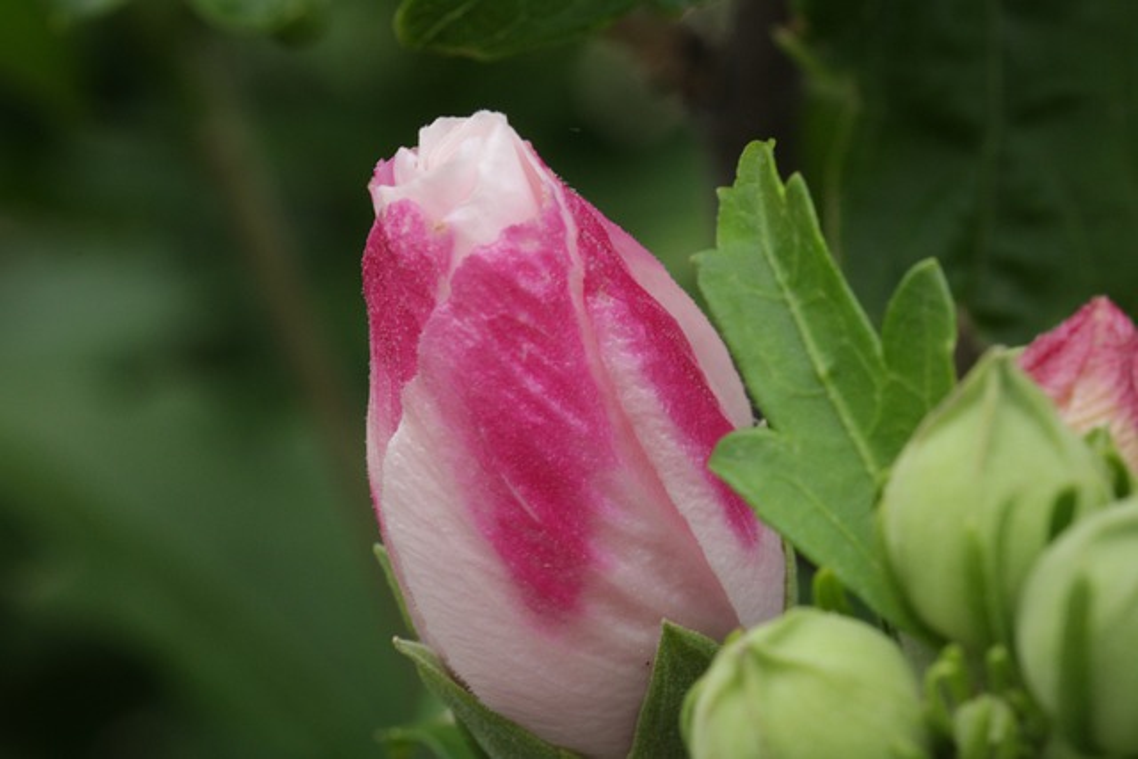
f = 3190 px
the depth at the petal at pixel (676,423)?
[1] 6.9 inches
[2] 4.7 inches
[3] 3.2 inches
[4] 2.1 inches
1
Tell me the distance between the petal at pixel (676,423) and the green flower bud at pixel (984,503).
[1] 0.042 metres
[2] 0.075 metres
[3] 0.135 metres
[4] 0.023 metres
4
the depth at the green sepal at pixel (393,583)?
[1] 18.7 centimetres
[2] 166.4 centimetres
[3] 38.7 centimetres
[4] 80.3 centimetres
1
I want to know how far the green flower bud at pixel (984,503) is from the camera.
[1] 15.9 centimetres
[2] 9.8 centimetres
1
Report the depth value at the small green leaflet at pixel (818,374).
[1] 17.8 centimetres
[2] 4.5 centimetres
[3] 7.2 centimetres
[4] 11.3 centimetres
1
